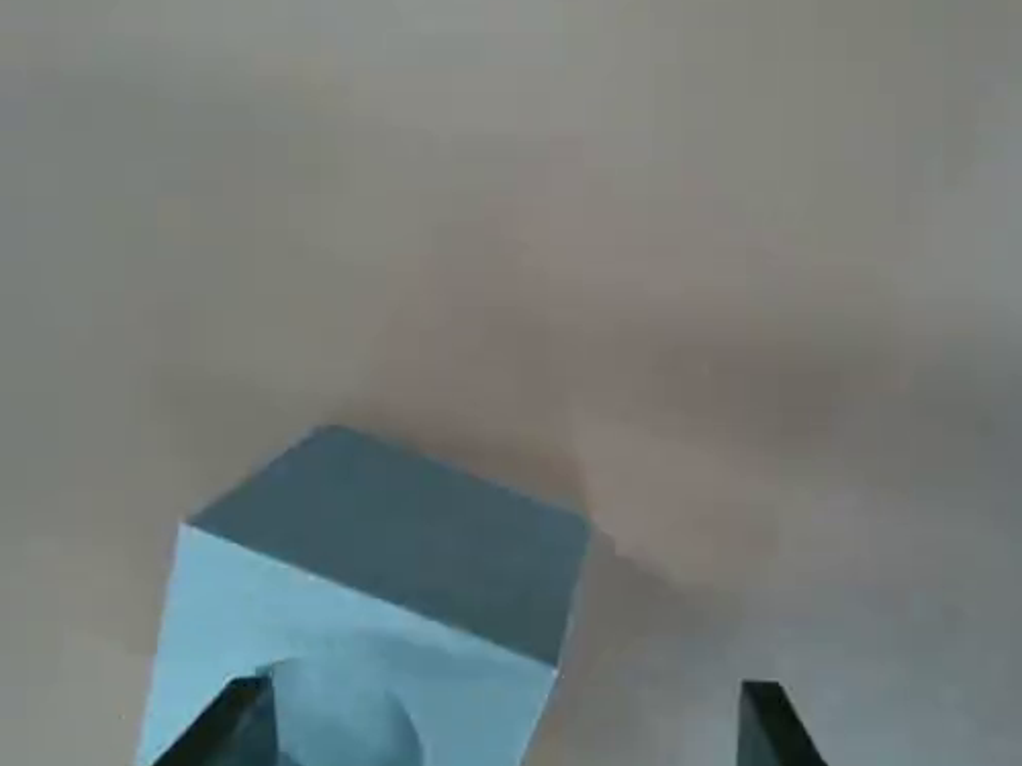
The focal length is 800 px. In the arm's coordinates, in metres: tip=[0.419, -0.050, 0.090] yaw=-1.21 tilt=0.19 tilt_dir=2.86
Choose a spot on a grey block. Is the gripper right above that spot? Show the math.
Grey block: pixel (397, 587)
Going straight down, the gripper lands at: (536, 613)
Error right in the picture ≈ -0.032 m
Error up in the picture ≈ 0.009 m
Picture right, in the arm's axes = (cos(yaw), sin(yaw)) = (cos(-1.21), sin(-1.21)) = (0.353, -0.936)
Picture up, in the arm's axes = (-sin(yaw), cos(yaw)) = (0.936, 0.353)
Move = error right × picture right + error up × picture up = -0.032 × (0.353, -0.936) + 0.009 × (0.936, 0.353) = (-0.003, 0.033) m
New position = tip + move = (0.419, -0.050) + (-0.003, 0.033) = (0.416, -0.017) m
Length of the move = √((-0.003)² + 0.033²) = 0.033 m
Lined up (within 0.02 m)? 0.033 ≥ 0.02, so no
